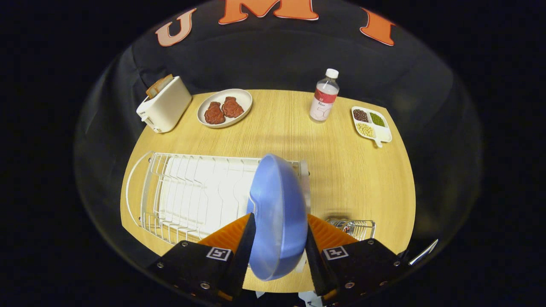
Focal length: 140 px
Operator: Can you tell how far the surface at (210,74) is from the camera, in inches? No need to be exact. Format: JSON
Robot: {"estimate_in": 17}
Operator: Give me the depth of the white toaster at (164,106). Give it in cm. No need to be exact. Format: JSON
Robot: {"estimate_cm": 30}
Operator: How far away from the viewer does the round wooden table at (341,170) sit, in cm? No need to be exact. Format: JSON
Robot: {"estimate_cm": 32}
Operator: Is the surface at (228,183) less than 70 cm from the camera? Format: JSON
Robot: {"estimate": true}
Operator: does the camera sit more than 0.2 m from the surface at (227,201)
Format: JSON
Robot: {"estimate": true}
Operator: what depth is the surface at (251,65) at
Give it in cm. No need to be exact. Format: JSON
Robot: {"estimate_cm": 40}
